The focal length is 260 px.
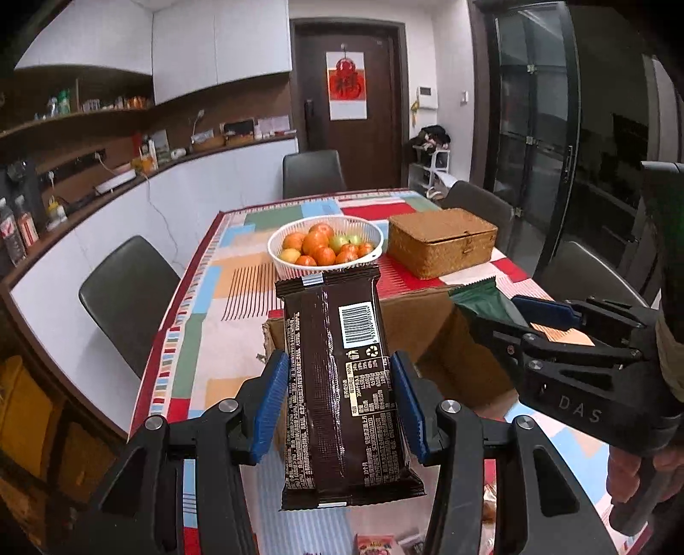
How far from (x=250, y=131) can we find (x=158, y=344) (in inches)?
72.85

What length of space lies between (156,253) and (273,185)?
120.6 centimetres

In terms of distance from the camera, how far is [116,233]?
837 mm

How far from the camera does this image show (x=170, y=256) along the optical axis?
4.416ft

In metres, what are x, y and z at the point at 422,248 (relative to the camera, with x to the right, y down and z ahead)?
(0.172, -0.086, 0.518)

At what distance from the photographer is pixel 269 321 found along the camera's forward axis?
25.6cm

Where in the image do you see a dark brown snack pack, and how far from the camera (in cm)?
[342, 384], 11.7 cm

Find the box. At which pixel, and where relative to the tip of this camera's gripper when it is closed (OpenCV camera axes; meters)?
(452, 358), offset (0.159, 0.061, 0.204)

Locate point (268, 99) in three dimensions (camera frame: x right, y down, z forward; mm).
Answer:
(-547, -1487, 1591)

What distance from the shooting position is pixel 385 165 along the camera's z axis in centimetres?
229.5

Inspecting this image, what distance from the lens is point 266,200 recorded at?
1.821 meters

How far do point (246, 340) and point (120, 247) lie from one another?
61.9 cm

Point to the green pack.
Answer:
(483, 301)

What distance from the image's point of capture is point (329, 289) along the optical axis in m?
0.151

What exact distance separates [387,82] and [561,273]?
7.364 ft

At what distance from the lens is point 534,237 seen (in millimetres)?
1331

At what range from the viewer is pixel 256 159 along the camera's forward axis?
1.634m

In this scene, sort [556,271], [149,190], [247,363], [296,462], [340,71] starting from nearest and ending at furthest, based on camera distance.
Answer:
[296,462], [247,363], [556,271], [149,190], [340,71]

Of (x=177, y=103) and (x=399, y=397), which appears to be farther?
(x=177, y=103)

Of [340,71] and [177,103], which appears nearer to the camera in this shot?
[177,103]
